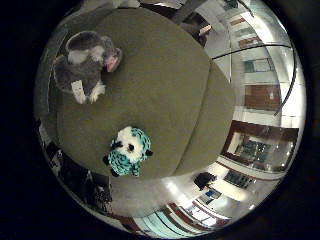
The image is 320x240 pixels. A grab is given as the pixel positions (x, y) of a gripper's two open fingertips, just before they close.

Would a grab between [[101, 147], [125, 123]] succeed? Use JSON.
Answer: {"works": false, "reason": "slips"}

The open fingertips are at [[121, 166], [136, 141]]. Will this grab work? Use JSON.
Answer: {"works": false, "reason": "finger_hits_object"}

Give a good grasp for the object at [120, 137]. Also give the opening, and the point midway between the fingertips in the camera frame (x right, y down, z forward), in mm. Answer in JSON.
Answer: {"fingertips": [[114, 149], [152, 143]], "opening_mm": 90, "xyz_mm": [-80, 101, 141]}

